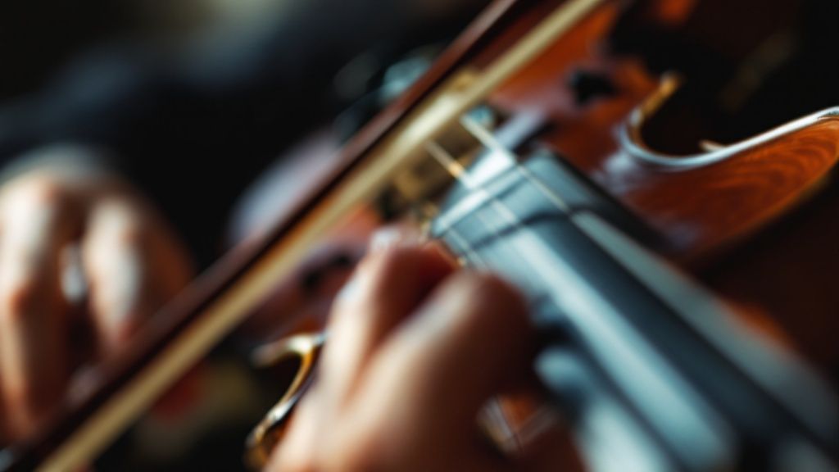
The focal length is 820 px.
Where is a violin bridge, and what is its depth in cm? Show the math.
Location: (437, 167)
Edges: (387, 217), (496, 110)
Apparent size = √((496 − 387)² + (217 − 110)²) = 153 px
Real size ≈ 4.0 cm
Depth = focal length × real size ÷ apparent size = 820 × 4.0 ÷ 153 = 21.4 cm
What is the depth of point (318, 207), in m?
0.210
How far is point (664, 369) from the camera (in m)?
0.122
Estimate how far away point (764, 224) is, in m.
0.148
